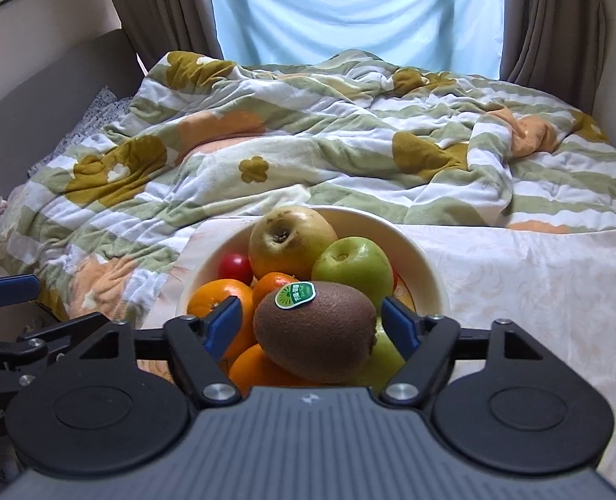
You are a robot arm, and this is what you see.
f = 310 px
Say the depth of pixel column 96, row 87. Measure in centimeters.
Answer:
95.3 centimeters
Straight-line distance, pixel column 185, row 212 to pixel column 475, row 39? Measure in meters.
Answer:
1.349 meters
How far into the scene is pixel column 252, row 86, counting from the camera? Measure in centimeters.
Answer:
72.1 centimeters
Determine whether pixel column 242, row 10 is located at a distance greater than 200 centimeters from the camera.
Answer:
no
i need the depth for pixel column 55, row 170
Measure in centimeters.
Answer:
62.6 centimeters
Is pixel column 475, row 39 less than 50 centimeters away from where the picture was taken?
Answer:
no
